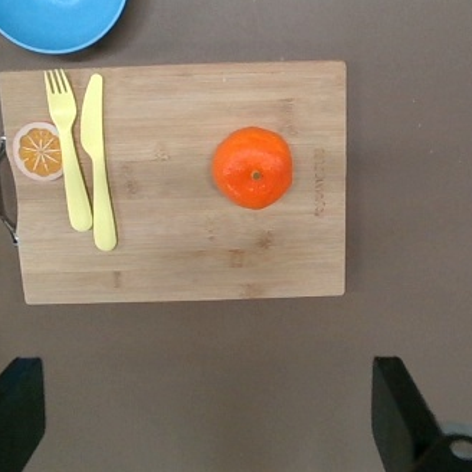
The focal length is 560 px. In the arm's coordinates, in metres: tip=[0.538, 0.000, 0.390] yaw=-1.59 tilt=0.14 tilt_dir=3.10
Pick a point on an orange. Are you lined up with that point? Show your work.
Orange: at (251, 163)
Spot straight below the gripper: (234, 140)
Error right in the image ≈ 0.014 m
Error up in the image ≈ -0.018 m
Image right, in the arm's axes = (cos(yaw), sin(yaw)) = (cos(-1.59), sin(-1.59)) = (-0.019, -1.000)
Image up, in the arm's axes = (-sin(yaw), cos(yaw)) = (1.000, -0.019)
Move = error right × image right + error up × image up = 0.014 × (-0.019, -1.000) + (-0.018) × (1.000, -0.019) = (-0.018, -0.014) m
Goal = tip + move = (0.538, 0.000) + (-0.018, -0.014) = (0.520, -0.014) m
Length of the move = √((-0.018)² + (-0.014)²) = 0.023 m
Lined up (within 0.02 m)? 0.023 ≥ 0.02, so no
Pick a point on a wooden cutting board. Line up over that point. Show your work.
Wooden cutting board: at (190, 246)
Spot straight below the gripper: (234, 140)
Error right in the image ≈ -0.048 m
Error up in the image ≈ -0.116 m
Image right, in the arm's axes = (cos(yaw), sin(yaw)) = (cos(-1.59), sin(-1.59)) = (-0.019, -1.000)
Image up, in the arm's axes = (-sin(yaw), cos(yaw)) = (1.000, -0.019)
Move = error right × image right + error up × image up = -0.048 × (-0.019, -1.000) + (-0.116) × (1.000, -0.019) = (-0.115, 0.050) m
Goal = tip + move = (0.538, 0.000) + (-0.115, 0.050) = (0.423, 0.050) m
Length of the move = √((-0.115)² + 0.050²) = 0.125 m
Lined up before the move (within 0.02 m)? 0.125 ≥ 0.02, so no
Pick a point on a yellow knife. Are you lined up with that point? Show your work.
Yellow knife: at (91, 112)
Spot straight below the gripper: (234, 140)
Error right in the image ≈ -0.136 m
Error up in the image ≈ 0.020 m
Image right, in the arm's axes = (cos(yaw), sin(yaw)) = (cos(-1.59), sin(-1.59)) = (-0.019, -1.000)
Image up, in the arm's axes = (-sin(yaw), cos(yaw)) = (1.000, -0.019)
Move = error right × image right + error up × image up = -0.136 × (-0.019, -1.000) + 0.020 × (1.000, -0.019) = (0.023, 0.136) m
Goal = tip + move = (0.538, 0.000) + (0.023, 0.136) = (0.561, 0.136) m
Length of the move = √(0.023² + 0.136²) = 0.138 m
Lined up (within 0.02 m)? 0.138 ≥ 0.02, so no
